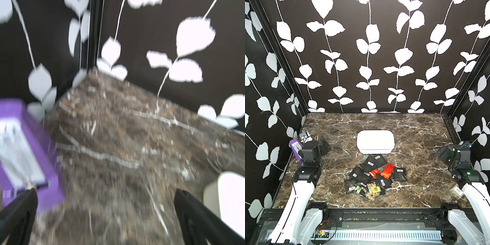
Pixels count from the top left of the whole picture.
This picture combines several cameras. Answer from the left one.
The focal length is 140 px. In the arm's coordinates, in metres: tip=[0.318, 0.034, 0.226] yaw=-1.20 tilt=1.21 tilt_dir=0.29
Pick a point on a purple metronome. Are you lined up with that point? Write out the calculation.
Purple metronome: at (18, 149)
Going straight down, the gripper lands at: (87, 230)
Offset right in the image ≈ -0.093 m
Offset up in the image ≈ 0.054 m
Image right, in the arm's axes = (cos(yaw), sin(yaw)) = (cos(-1.20), sin(-1.20)) = (0.362, -0.932)
Image up, in the arm's axes = (-sin(yaw), cos(yaw)) = (0.932, 0.362)
Move = offset right × image right + offset up × image up = -0.093 × (0.362, -0.932) + 0.054 × (0.932, 0.362) = (0.017, 0.106) m
New position = tip + move = (0.318, 0.034) + (0.017, 0.106) = (0.335, 0.140) m
Length of the move = √(0.017² + 0.106²) = 0.107 m
Lined up (within 0.02 m)? 0.107 ≥ 0.02, so no
